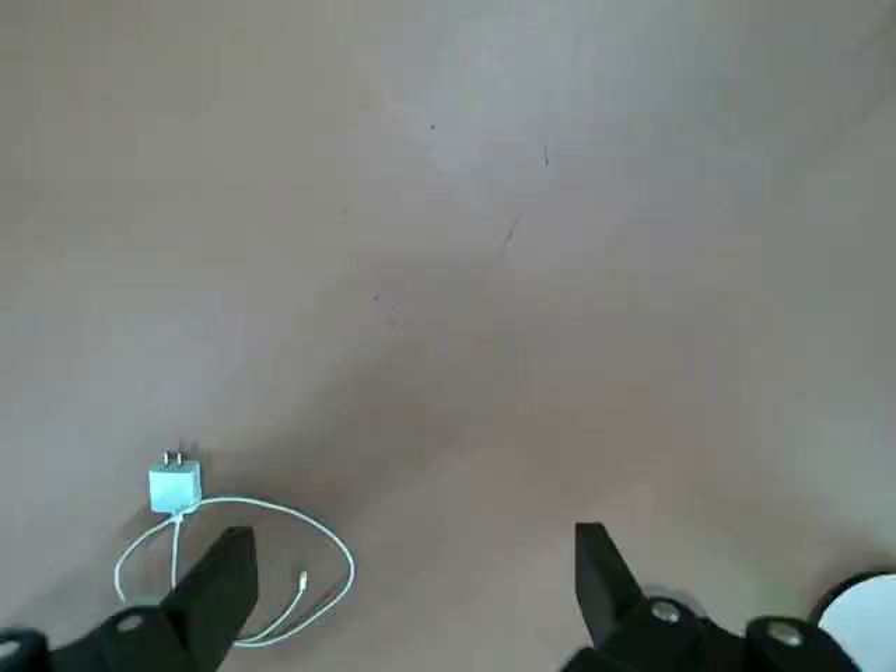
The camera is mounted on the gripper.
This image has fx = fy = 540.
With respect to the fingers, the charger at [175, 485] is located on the left.
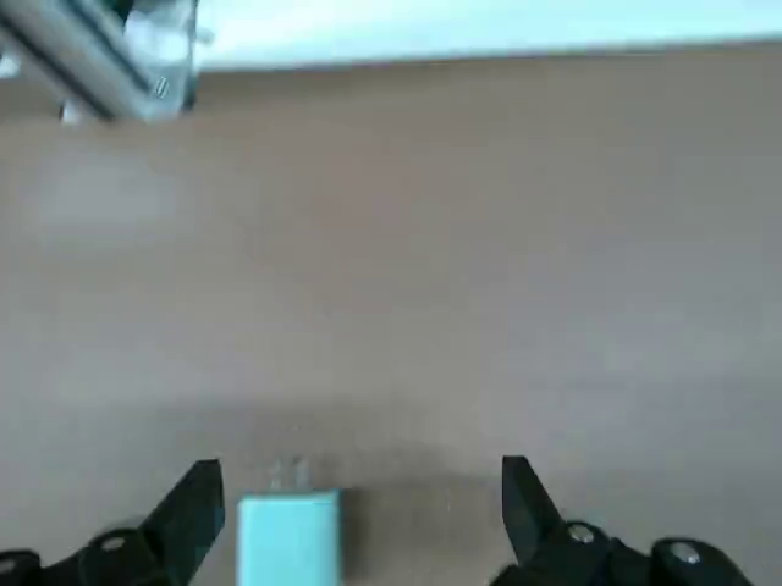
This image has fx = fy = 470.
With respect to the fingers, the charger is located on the left.
